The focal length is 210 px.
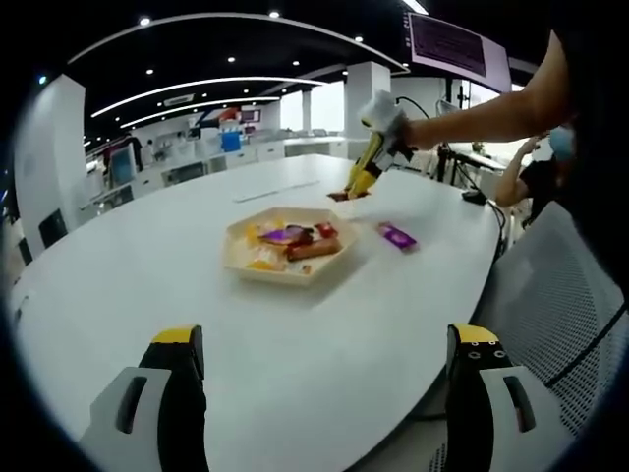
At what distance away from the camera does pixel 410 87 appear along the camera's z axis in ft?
11.677

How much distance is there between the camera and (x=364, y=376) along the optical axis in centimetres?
15.6

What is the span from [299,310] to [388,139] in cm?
33.3

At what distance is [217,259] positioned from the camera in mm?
314

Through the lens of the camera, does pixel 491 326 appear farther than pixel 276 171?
No

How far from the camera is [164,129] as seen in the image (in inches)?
173.43

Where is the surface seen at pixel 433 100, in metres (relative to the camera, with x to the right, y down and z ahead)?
(2.420, -3.014, 3.326)

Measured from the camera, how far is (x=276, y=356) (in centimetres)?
17.5

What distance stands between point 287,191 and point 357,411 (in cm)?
58.9

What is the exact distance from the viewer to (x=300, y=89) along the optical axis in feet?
17.050

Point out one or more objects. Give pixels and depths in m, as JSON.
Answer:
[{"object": "purple packet", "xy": [397, 236], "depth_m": 0.349}, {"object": "desk", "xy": [147, 265], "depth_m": 0.285}, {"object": "tray", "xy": [236, 258], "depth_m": 0.300}]

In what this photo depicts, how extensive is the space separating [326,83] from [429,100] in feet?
10.043

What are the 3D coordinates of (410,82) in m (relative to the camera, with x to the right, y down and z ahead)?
(2.027, -3.644, 3.502)

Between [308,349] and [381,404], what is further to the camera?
[308,349]

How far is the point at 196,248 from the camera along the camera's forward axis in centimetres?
34.2

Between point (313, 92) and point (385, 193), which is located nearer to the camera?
point (385, 193)

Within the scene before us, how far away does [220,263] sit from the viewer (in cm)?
30.5

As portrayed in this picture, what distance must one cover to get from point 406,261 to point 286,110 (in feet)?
21.882
